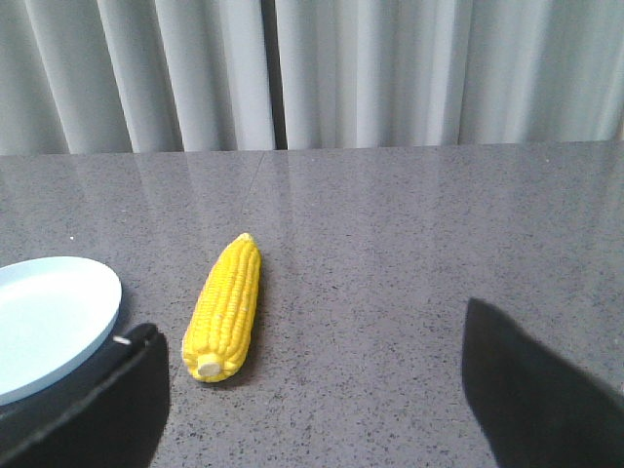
the corn how wide
Tell me briefly.
Answer:
About 49 millimeters.
How far does the camera sit from the plate? Answer in a sentence.
Answer:
It's roughly 446 millimeters from the lens.
